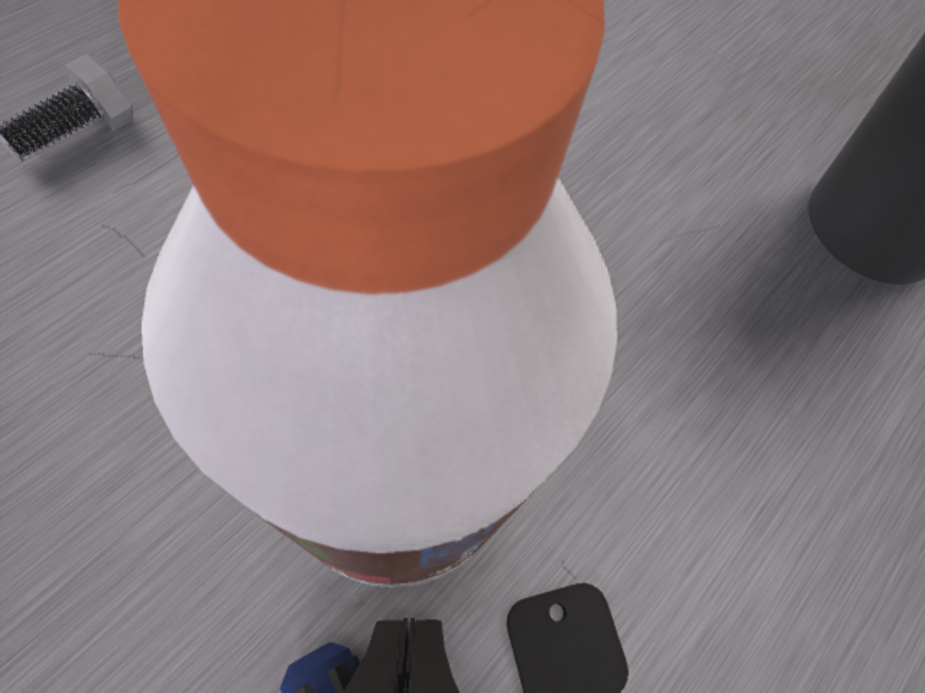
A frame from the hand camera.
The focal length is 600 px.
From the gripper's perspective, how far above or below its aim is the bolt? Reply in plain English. Aligning the fingers with the bolt, as seen in the wrist camera, takes a vertical move of 0.114 m up.
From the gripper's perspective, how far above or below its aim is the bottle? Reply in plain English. Aligning the fingers with the bottle, as seen in the wrist camera, takes a vertical move of 0.096 m up.
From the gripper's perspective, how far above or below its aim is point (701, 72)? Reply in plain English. Aligning the fingers with point (701, 72), as seen in the wrist camera, takes a vertical move of 0.132 m up.
